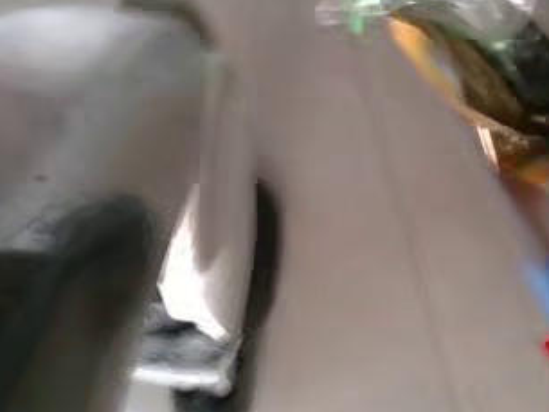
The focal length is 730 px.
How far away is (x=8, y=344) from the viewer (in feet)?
0.23

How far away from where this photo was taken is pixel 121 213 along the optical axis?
0.293ft

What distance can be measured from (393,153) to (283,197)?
9.4cm

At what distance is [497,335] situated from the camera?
573mm

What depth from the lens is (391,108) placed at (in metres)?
0.56

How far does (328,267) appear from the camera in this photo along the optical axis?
1.913 feet

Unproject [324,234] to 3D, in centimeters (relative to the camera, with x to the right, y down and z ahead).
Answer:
(4.1, 2.3, 58.1)

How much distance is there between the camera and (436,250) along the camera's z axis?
572 mm

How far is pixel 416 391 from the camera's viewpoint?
0.58 m

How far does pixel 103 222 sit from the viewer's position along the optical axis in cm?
8.6

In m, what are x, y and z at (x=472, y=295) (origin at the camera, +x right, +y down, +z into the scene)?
(0.158, 0.072, 0.572)

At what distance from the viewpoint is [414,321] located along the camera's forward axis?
579 millimetres

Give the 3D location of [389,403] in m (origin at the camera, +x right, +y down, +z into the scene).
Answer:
(0.094, 0.160, 0.588)
